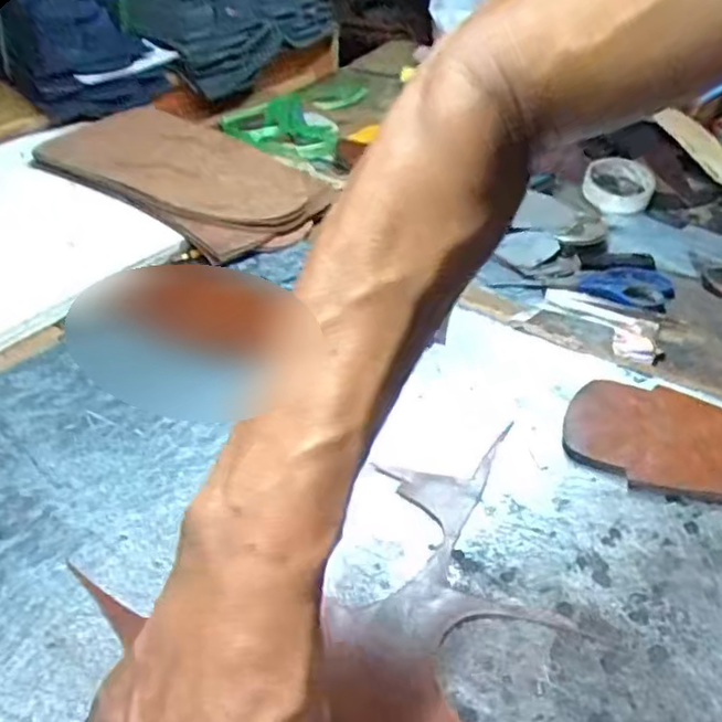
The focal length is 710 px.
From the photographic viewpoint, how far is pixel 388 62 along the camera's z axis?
129.7 centimetres

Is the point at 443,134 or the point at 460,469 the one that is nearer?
the point at 443,134

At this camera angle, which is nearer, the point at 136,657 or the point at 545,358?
the point at 136,657

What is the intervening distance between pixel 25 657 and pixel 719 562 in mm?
396

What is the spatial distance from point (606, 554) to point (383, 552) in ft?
0.443

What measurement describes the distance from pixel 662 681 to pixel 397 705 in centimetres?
13.9

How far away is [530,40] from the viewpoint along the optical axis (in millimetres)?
274

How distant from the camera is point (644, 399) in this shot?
1.749ft

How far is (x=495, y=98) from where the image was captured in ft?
0.918

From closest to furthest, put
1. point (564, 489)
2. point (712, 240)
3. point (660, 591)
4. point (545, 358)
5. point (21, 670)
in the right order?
point (21, 670) < point (660, 591) < point (564, 489) < point (545, 358) < point (712, 240)

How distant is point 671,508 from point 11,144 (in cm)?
77.4

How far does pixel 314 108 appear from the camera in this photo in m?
1.080

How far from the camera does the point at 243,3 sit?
1.040 meters

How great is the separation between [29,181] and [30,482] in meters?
0.424

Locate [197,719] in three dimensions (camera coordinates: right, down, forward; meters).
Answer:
(-0.055, 0.120, 0.238)

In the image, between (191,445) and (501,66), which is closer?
(501,66)

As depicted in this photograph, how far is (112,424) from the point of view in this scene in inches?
20.38

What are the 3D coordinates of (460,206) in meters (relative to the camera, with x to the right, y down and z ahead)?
(0.040, -0.062, 0.287)

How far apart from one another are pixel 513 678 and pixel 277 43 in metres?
0.982

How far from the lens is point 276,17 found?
1.072 metres

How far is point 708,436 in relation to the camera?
19.62 inches

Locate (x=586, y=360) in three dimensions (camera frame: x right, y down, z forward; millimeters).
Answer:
(184, 0, 582)

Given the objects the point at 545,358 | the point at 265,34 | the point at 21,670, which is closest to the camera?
the point at 21,670
